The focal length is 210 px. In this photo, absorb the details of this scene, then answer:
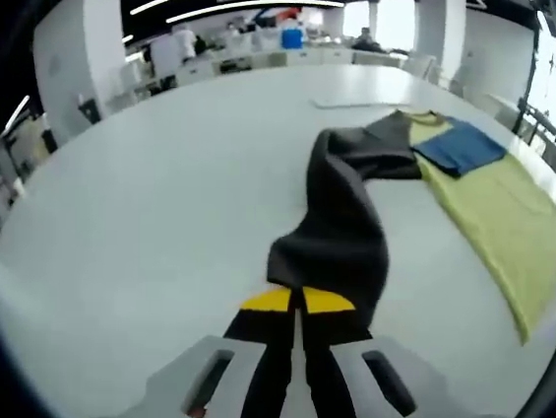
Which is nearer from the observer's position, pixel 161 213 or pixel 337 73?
pixel 161 213

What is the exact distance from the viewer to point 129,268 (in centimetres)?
16.8

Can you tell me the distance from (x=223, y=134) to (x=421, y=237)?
321 millimetres

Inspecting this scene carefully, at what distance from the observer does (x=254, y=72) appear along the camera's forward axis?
0.74 metres

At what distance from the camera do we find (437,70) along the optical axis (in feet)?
7.20

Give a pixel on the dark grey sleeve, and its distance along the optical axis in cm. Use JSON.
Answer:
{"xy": [337, 215], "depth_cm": 15.1}

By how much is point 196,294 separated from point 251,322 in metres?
0.09

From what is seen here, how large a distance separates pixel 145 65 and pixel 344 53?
87.96 inches

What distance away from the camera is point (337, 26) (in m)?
3.78

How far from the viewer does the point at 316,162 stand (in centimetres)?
18.8

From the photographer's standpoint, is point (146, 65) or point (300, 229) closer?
point (300, 229)

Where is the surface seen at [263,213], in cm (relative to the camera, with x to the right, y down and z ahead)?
(-1.4, 0.4, 20.1)

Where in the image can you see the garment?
(484,205)

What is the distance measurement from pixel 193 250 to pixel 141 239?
75mm

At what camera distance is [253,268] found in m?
0.16

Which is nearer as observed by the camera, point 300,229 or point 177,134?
point 300,229

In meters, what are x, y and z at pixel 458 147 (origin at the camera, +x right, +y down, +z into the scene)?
(0.312, -0.105, 0.252)

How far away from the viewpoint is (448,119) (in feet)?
1.11

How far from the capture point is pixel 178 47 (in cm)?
142.0
